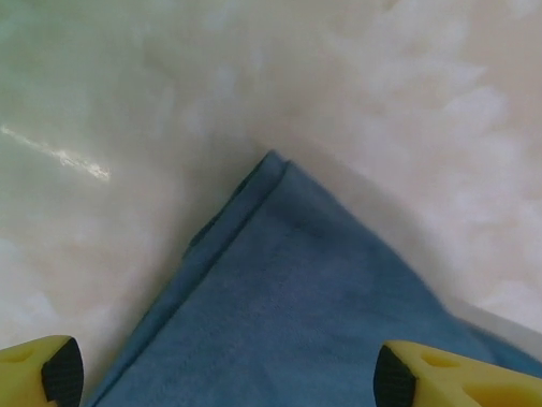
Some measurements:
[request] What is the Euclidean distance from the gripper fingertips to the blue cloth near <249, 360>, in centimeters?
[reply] about 5.1 cm
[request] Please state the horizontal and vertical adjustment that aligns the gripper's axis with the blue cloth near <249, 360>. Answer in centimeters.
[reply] right by 0.7 cm and down by 3.6 cm
